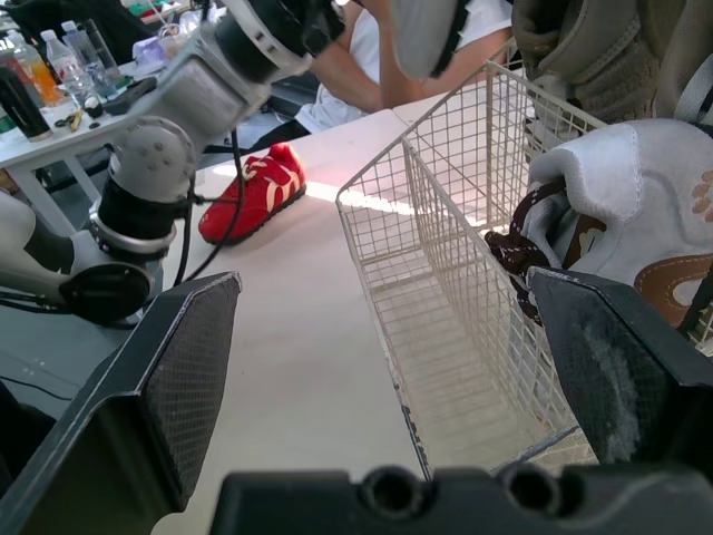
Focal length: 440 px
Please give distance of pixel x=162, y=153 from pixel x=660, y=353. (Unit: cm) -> 29.8 cm
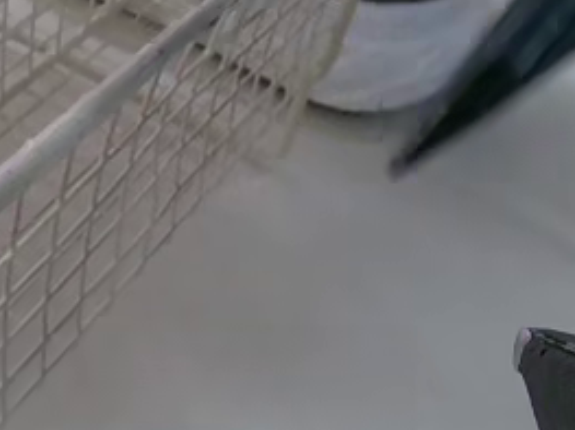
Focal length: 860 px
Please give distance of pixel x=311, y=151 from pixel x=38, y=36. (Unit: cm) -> 10.6 cm
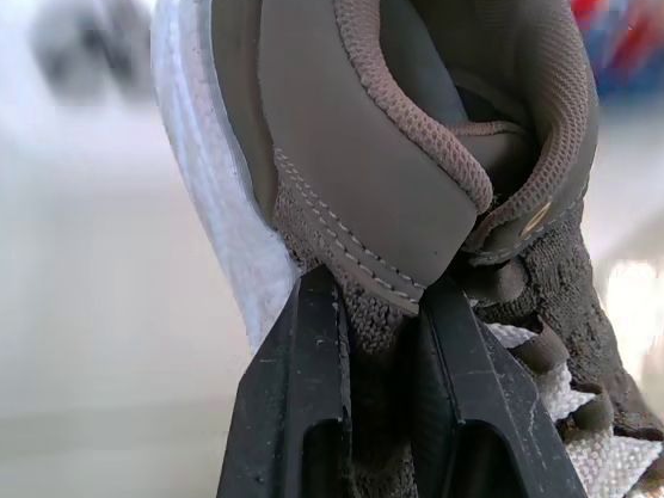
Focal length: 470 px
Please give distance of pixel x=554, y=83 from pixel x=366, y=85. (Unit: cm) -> 3.8 cm
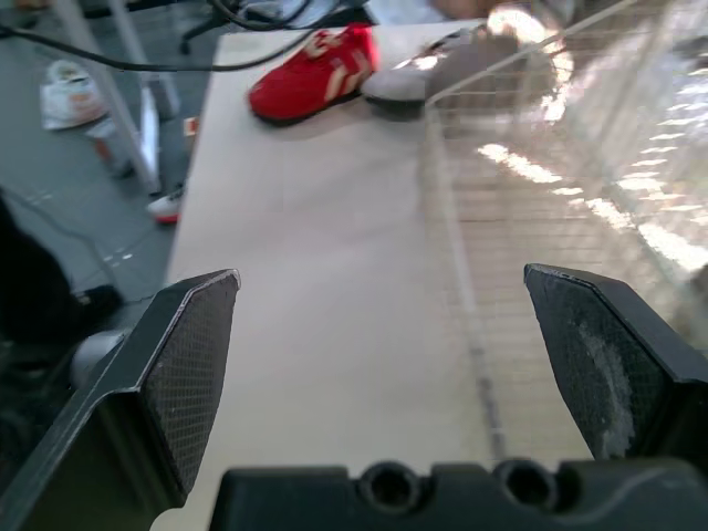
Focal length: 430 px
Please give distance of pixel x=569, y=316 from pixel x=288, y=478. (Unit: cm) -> 6.2 cm
